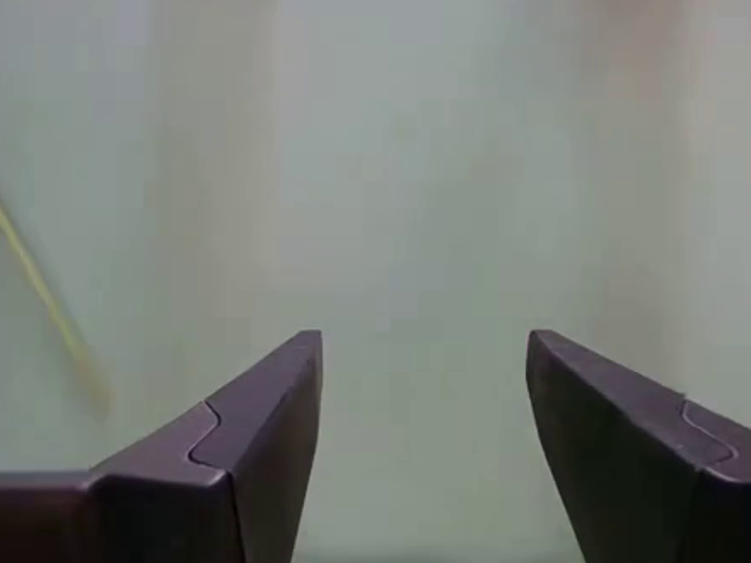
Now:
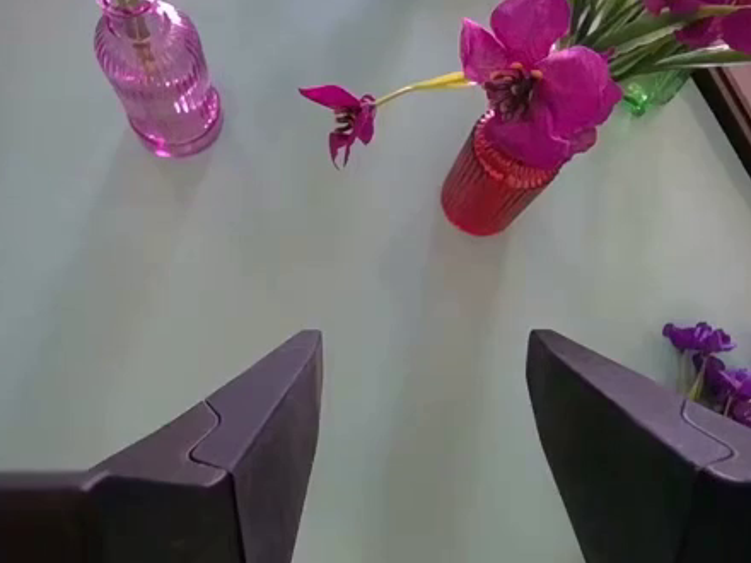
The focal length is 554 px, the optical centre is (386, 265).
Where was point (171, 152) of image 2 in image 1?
out of view
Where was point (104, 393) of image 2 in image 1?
[240, 242]
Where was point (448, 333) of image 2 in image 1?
[627, 91]
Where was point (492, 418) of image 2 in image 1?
[699, 183]
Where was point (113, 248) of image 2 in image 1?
[195, 69]
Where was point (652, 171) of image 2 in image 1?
out of view
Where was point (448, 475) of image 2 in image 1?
[657, 257]
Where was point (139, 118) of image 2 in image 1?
out of view
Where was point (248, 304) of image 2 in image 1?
[377, 104]
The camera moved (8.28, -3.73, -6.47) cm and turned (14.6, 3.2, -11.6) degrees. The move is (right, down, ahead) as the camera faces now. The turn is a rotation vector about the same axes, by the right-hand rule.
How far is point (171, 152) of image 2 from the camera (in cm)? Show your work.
Match in image 1: out of view, so can't triangulate
Estimated depth ≈ 39.7 cm
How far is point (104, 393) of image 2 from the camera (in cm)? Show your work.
Match in image 1: (240, 242)
Lens distortion: small
Corrected for the turn = (240, 242) rotated by (-14.6, -3.2, 11.6) degrees = (197, 351)
Shift in x = 197 - 104 = 93 px
Pixels from centre = 197 - 386 = -189 px
Depth = (focal length · move right - pixels from centre · move ahead) / shift = (554 · 8.28 - (-189) · (-6.47)) / 93 = (4587.12 - 1222.83) / 93 = 3364.29 / 93 = 36.2 cm
